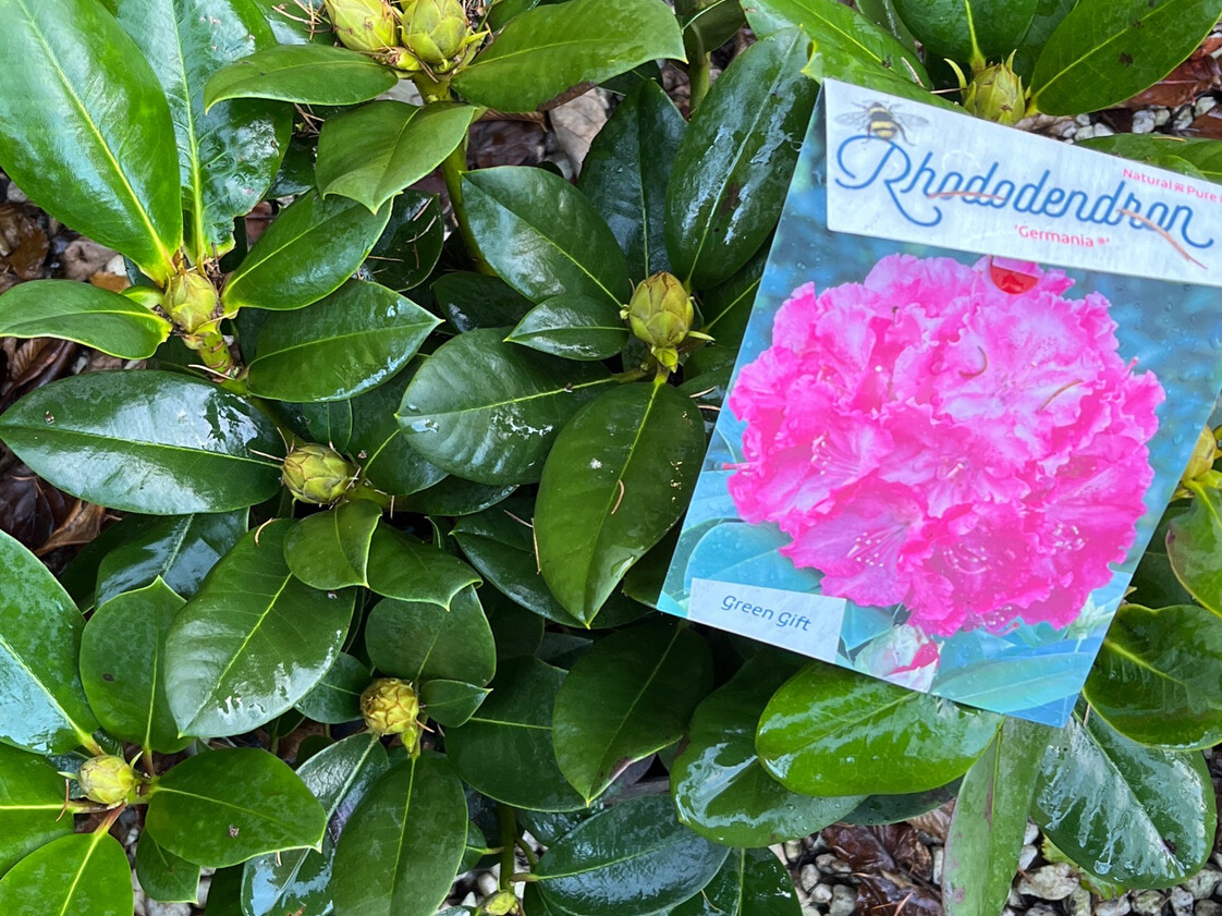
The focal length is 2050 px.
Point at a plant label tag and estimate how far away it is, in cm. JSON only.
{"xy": [967, 401], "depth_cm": 45.9}
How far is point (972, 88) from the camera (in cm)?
51.5
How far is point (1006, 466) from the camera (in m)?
0.463
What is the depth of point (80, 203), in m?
0.496
